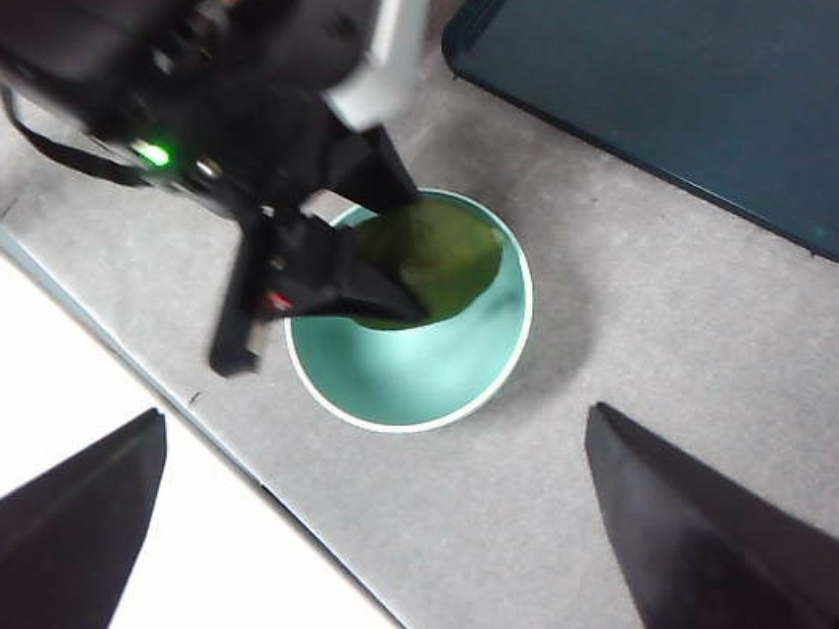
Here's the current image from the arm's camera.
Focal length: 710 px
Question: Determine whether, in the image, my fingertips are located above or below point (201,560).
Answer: Above.

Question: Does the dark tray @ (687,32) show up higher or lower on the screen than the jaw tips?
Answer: Higher.

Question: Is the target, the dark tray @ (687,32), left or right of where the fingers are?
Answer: Right.

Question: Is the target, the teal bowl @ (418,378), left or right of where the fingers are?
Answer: Right.

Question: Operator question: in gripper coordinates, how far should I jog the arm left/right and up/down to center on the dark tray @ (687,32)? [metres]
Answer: 0.172 m right / 0.044 m up.

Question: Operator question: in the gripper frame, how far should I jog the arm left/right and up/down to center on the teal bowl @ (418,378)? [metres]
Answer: 0.021 m right / 0.119 m down.

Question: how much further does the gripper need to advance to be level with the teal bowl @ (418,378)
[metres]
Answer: 0.214 m.

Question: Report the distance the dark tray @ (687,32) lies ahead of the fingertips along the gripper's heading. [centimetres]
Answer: 31.3 cm.

